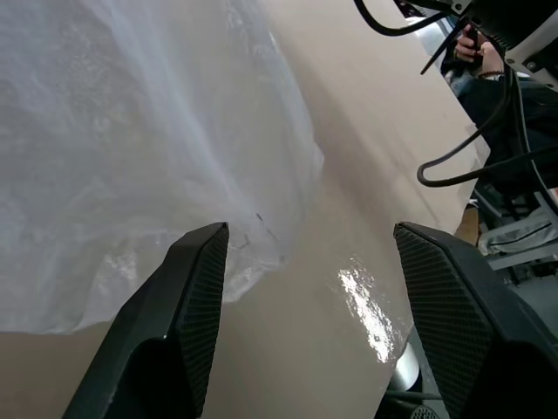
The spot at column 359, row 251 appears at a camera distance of 8.5in.
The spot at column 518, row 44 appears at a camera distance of 8.8in.
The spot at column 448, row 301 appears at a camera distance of 2.8in.
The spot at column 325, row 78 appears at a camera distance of 11.5in.
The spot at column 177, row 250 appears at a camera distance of 3.0in.
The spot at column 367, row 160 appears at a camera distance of 11.0in.
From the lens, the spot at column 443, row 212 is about 13.1in away.
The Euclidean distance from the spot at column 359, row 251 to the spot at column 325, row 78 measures 6.2in.
